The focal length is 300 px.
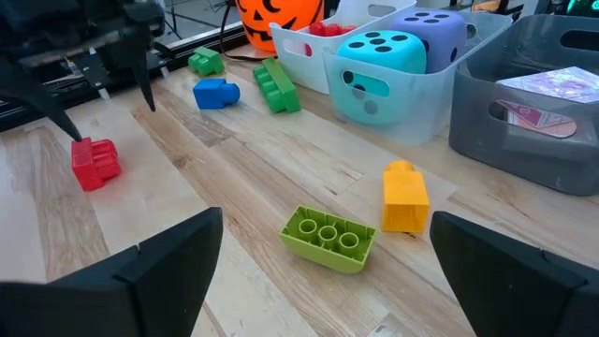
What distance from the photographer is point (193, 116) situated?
1.390 ft

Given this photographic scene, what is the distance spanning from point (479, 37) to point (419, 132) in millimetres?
184

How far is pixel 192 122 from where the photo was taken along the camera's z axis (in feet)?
1.35

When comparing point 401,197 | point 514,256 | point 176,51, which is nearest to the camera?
point 514,256

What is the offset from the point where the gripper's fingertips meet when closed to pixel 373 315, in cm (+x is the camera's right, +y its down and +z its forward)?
(3.6, 7.3, 8.4)

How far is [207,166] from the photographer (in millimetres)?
334

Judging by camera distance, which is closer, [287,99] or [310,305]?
[310,305]

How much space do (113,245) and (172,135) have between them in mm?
171

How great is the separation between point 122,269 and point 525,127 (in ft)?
0.93

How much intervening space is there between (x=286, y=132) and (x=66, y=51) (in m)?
0.23

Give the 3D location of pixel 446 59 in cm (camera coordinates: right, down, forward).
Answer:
(17.4, -13.3, 36.3)

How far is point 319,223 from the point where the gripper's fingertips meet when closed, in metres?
0.13

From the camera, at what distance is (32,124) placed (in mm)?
461

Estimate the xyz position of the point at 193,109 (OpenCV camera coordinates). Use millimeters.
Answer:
(-156, -88, 441)

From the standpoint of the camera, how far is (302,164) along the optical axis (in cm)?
31.7

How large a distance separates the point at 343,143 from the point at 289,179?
0.08m

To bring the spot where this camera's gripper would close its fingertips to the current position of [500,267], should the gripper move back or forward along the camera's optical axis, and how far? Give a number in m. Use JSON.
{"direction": "back", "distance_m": 0.034}

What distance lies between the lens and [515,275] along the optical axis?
0.07m

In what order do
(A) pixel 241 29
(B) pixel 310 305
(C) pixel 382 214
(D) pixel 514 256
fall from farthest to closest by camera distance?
(A) pixel 241 29 → (C) pixel 382 214 → (B) pixel 310 305 → (D) pixel 514 256

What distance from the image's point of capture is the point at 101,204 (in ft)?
1.00

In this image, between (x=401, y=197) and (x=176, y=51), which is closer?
(x=401, y=197)

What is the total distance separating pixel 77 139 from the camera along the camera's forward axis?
304 mm

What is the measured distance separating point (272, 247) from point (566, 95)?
30.3cm

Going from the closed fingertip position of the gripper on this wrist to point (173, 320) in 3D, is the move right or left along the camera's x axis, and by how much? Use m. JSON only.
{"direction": "left", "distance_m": 0.042}

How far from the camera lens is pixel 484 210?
246 mm

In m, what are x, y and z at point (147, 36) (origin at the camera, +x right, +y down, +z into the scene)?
(-0.152, -0.132, 0.300)

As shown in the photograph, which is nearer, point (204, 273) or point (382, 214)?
point (204, 273)
